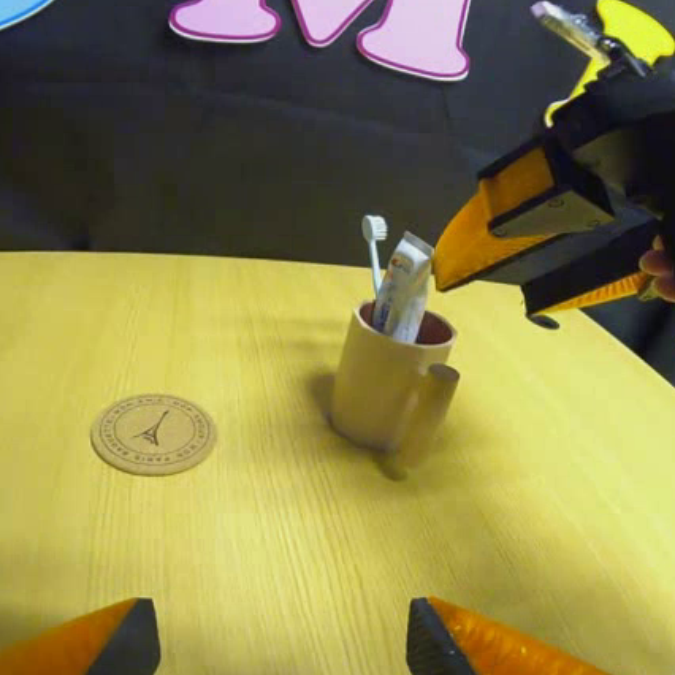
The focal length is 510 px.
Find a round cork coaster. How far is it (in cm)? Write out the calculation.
Position in the image: (154, 431)
Opposite edges: (92, 434), (214, 434)
Span in pixels = 214 - 92 = 122 px
Real span ≈ 8.9 cm
Distance from the camera = focal length * real span / span in pixels = 510 * 8.9 / 122 = 37.2 cm
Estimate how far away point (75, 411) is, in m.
0.36
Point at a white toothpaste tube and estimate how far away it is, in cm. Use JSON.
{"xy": [408, 276], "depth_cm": 30.9}
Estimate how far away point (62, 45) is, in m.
0.38
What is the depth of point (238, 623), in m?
0.24
